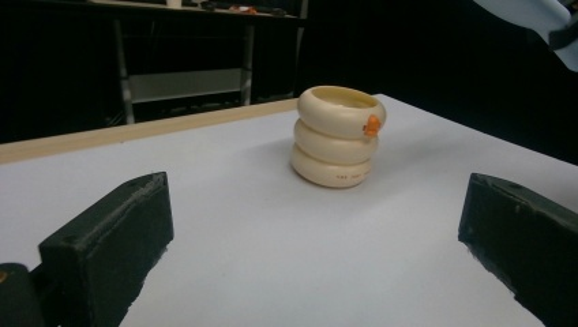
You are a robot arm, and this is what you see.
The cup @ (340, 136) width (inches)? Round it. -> 4
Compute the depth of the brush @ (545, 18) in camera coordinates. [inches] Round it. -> 10
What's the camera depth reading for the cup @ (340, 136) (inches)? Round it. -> 12
